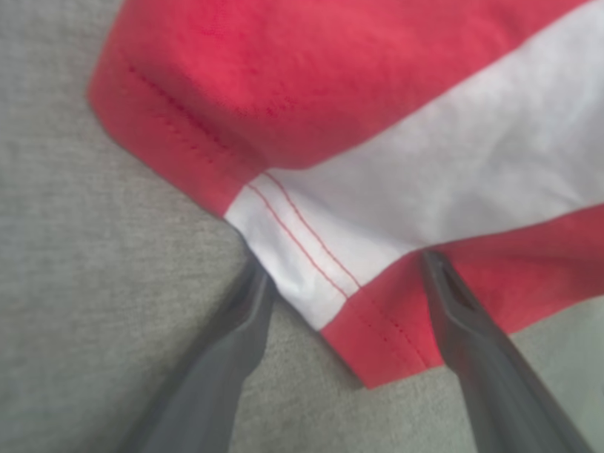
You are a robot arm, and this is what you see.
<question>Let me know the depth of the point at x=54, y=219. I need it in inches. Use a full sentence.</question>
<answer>From the lens, the point at x=54, y=219 is about 3 in away.</answer>
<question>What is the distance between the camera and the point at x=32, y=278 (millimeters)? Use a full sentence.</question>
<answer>From where the picture was taken, the point at x=32, y=278 is about 71 mm away.</answer>
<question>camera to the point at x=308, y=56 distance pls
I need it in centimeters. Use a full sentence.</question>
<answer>From the lens, the point at x=308, y=56 is about 8 cm away.</answer>
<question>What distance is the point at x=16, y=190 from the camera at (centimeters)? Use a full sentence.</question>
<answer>From where the picture was taken, the point at x=16, y=190 is about 7 cm away.</answer>
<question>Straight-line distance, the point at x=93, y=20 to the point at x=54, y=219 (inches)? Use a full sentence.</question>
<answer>The straight-line distance between the point at x=93, y=20 and the point at x=54, y=219 is 2 in.</answer>
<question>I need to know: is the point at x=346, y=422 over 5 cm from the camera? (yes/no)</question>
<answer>yes</answer>
